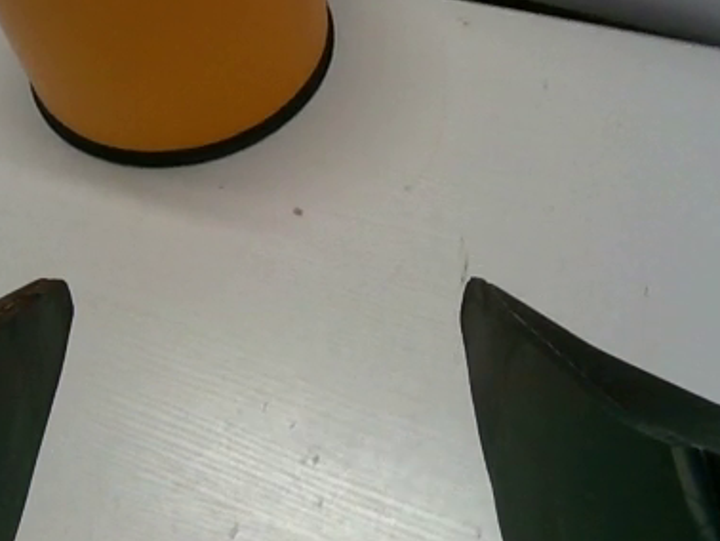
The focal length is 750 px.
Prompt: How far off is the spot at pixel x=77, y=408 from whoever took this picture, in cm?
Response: ~42.1 centimetres.

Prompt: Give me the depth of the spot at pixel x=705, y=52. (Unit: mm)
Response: ~542 millimetres.

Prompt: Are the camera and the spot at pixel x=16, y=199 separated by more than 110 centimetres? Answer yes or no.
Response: No.

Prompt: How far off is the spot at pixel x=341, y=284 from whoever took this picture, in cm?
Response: ~45.7 centimetres.

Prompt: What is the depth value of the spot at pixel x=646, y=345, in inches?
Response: ~17.3 inches.

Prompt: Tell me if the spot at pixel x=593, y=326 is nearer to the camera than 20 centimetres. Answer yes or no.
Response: No.

